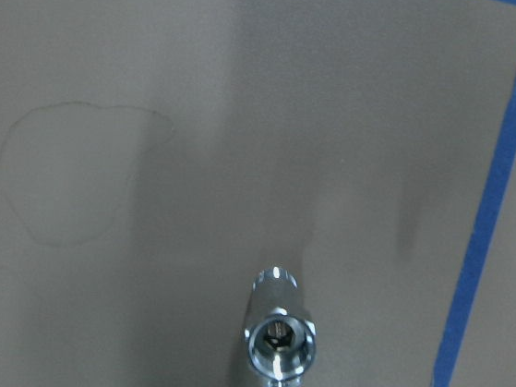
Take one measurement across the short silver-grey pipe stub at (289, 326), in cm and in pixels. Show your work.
Real size ≈ 2.5 cm
Edges: (245, 326), (314, 326)
Apparent size = 314 − 245 = 69 px
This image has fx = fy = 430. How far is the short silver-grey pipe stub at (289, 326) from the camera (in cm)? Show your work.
Distance = focal length × real size / apparent size = 430 × 2.5 / 69 = 15.6 cm
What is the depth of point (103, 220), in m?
0.202
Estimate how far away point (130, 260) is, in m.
0.204
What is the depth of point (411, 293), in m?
0.205
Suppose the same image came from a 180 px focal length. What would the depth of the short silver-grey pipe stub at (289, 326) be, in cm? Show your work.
Distance = focal length × real size / apparent size = 180 × 2.5 / 69 = 6.5 cm
